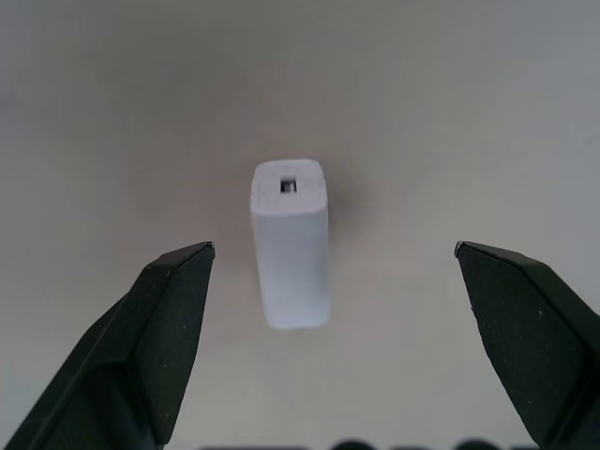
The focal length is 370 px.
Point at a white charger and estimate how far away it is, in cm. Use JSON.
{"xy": [288, 194], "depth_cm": 11.3}
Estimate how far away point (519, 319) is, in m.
0.075
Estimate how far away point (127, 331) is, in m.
0.062
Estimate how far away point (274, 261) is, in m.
0.115
